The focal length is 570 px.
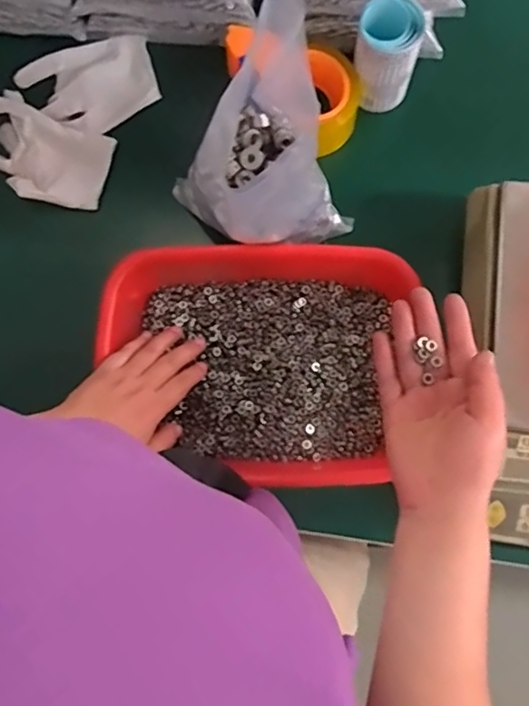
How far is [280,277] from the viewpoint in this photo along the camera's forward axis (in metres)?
0.566

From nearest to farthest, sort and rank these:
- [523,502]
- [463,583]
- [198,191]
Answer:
[463,583]
[523,502]
[198,191]

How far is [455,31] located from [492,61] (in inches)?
2.13

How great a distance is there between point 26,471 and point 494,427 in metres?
0.271

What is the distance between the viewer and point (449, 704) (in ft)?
1.045

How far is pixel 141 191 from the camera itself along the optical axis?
2.023ft

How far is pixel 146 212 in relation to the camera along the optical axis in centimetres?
61.4

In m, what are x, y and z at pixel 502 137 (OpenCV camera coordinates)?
(0.280, -0.254, 0.655)

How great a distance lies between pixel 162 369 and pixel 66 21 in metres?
0.405

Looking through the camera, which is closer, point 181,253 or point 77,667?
point 77,667

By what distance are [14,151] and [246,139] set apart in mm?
268

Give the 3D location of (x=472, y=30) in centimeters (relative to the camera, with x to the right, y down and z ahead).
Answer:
(22.7, -35.3, 60.3)

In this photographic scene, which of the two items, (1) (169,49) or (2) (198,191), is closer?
(2) (198,191)

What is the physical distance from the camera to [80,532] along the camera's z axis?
256 mm

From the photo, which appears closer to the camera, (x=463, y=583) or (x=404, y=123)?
(x=463, y=583)

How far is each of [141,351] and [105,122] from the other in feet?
0.917

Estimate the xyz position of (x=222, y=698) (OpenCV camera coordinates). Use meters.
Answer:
(-0.016, 0.130, 0.223)

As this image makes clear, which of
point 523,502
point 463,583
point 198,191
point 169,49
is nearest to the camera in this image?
point 463,583

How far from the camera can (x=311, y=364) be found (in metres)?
0.559

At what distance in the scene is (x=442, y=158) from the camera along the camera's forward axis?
0.679m

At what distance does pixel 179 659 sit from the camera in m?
0.228

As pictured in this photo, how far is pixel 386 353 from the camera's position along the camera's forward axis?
41.9cm
